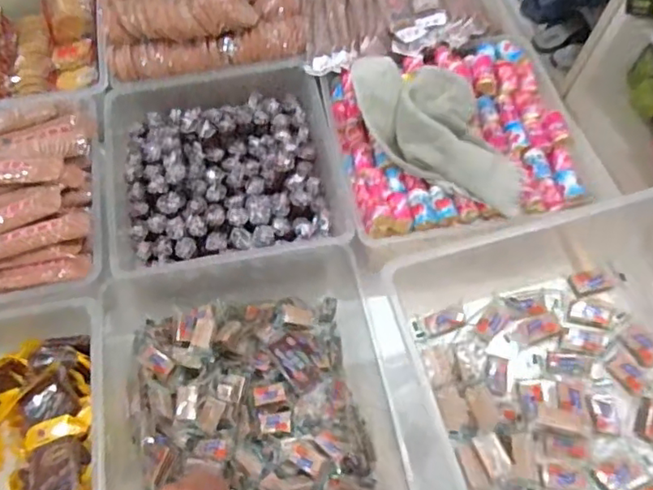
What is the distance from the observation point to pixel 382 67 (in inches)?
27.11

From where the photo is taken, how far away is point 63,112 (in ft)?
2.400

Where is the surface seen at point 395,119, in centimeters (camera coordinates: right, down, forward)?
(7.9, -14.9, 68.4)

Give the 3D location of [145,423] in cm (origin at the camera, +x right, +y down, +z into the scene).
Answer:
(-20.3, 19.8, 62.7)

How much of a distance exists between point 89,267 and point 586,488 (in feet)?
1.847

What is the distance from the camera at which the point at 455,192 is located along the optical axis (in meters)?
0.681

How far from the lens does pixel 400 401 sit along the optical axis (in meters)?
0.700

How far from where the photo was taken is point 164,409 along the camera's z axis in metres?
0.629

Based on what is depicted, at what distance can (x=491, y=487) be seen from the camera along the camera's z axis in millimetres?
548

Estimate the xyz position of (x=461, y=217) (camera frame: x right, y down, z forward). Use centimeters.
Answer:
(15.3, -3.4, 68.4)

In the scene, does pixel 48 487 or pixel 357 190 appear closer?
pixel 48 487

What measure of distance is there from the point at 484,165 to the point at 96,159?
1.574 ft

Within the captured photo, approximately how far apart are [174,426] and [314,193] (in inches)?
13.42

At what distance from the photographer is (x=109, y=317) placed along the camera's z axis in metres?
0.758

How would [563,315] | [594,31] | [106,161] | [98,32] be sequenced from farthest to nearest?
[594,31], [98,32], [106,161], [563,315]

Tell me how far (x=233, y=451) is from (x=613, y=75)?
135.8cm

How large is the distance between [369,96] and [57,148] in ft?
1.303

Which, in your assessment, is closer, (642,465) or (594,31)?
(642,465)

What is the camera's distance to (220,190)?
78.4cm

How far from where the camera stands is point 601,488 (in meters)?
0.565

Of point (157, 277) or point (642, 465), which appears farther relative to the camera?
point (157, 277)

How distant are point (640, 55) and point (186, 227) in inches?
49.95

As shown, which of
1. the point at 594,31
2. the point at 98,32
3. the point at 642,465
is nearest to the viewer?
the point at 642,465
